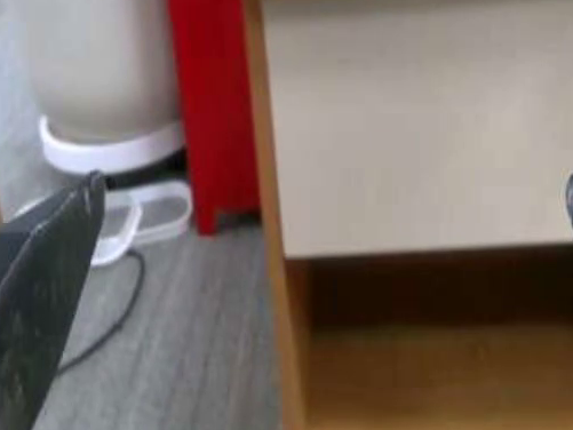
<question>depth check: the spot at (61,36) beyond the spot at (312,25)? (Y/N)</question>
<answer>Y</answer>
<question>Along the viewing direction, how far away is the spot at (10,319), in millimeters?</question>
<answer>88</answer>
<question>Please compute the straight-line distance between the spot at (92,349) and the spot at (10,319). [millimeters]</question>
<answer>765</answer>
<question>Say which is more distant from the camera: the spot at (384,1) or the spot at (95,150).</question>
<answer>spot at (95,150)</answer>
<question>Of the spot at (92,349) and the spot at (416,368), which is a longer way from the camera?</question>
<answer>spot at (92,349)</answer>
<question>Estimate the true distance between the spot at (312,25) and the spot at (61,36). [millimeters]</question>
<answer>739</answer>
